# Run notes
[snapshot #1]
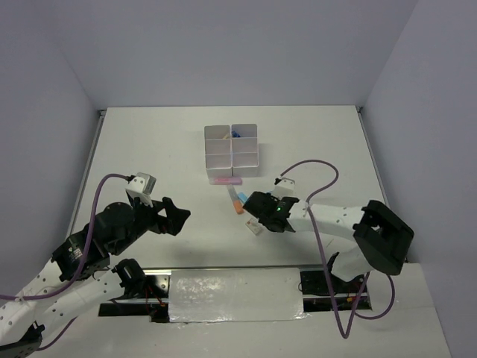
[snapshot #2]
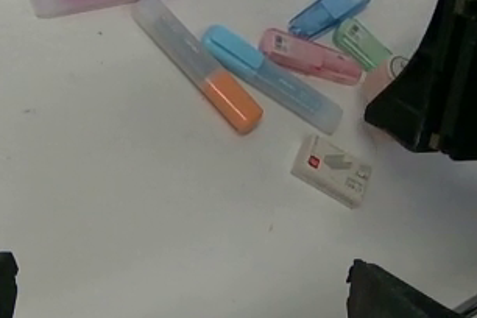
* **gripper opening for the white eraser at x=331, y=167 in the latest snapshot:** 3.5 cm
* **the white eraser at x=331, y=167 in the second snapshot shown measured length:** 5.6 cm
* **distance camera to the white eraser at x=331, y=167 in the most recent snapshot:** 43.5 cm
